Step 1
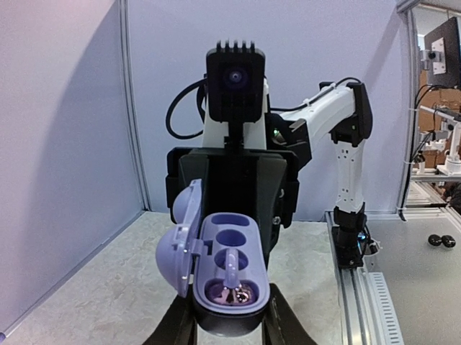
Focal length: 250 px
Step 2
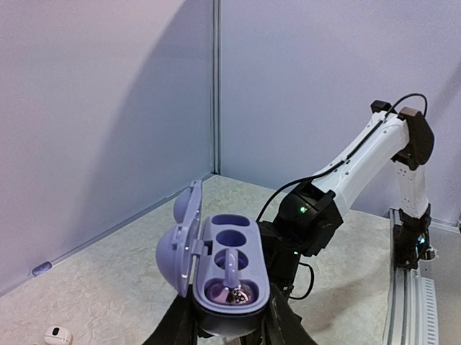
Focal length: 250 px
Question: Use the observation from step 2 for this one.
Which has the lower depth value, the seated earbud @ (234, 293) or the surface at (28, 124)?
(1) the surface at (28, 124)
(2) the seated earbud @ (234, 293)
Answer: 2

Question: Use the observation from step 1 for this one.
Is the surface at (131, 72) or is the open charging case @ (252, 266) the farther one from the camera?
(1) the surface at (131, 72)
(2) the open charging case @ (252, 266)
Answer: 1

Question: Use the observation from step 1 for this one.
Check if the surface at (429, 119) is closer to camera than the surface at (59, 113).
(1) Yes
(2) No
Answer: 2

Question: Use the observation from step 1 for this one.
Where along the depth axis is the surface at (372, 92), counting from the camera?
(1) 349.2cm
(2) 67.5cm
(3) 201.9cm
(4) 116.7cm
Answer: 2

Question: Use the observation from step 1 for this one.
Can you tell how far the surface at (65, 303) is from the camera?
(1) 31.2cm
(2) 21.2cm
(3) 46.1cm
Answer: 3

